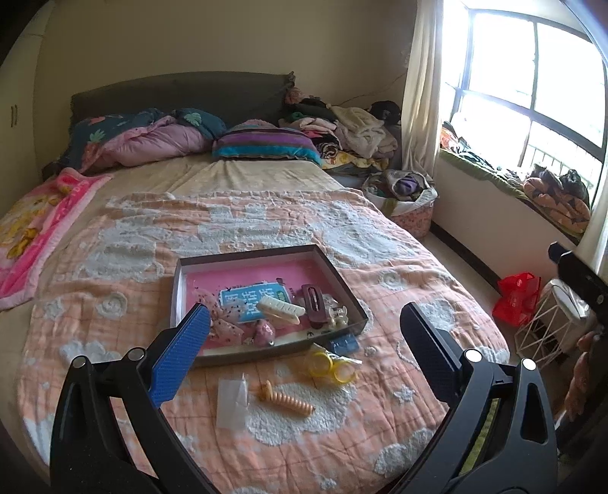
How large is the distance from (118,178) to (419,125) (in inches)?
83.09

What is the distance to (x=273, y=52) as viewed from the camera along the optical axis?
5.492 ft

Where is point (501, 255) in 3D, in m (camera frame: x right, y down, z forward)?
(1.396, 0.094, 1.212)

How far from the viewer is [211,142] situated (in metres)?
1.209

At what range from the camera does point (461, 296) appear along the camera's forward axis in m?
0.478

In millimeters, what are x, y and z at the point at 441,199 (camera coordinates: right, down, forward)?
(1131, -353, 1663)

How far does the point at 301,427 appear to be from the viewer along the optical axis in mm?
234

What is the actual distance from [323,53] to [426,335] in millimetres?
2605

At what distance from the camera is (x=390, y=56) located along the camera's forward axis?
5.594 ft

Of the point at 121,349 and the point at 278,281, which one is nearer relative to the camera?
the point at 121,349

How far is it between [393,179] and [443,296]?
1.318m

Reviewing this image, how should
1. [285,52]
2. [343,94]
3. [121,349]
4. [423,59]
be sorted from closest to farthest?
1. [121,349]
2. [423,59]
3. [285,52]
4. [343,94]

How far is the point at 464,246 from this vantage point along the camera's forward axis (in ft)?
4.973

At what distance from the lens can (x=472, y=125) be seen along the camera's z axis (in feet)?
5.418

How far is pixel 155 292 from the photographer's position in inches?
14.67

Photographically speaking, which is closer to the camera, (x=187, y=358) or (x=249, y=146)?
(x=187, y=358)

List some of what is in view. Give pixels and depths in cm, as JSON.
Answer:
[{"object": "shallow tray", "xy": [341, 285], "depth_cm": 43.2}, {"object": "beige spiral clip", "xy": [287, 398], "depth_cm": 25.8}]

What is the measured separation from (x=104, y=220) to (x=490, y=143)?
2649mm
